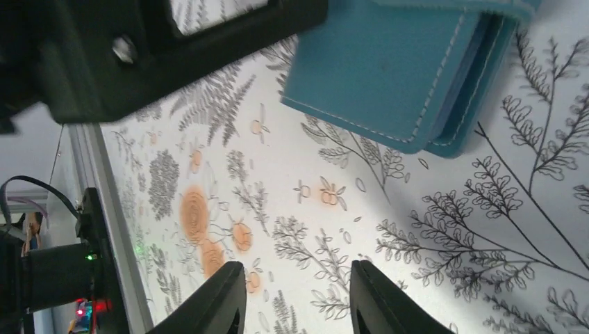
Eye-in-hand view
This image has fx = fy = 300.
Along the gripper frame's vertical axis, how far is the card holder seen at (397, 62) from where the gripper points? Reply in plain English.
In the wrist camera image, the vertical offset of the card holder from the gripper's pointing line is 0.062 meters up.

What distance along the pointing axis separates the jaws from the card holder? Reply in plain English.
The card holder lies ahead of the gripper tips, along the gripper axis, by 0.028 meters.

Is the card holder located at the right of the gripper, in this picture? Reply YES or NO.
YES.

